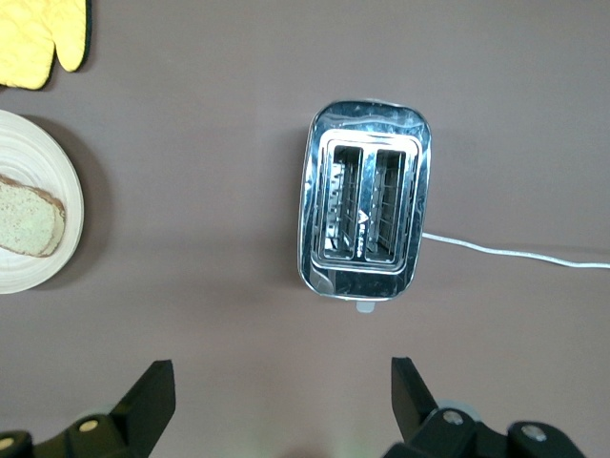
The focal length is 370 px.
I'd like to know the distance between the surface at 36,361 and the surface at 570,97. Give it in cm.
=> about 104.2 centimeters
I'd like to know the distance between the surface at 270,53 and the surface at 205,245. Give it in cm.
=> about 33.8 centimeters
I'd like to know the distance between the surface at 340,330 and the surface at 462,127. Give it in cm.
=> about 40.9 centimeters
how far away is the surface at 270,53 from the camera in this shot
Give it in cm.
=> about 60.1 centimeters
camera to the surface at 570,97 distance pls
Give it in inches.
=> about 24.1 inches
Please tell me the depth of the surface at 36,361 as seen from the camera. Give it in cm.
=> about 66.6 centimeters
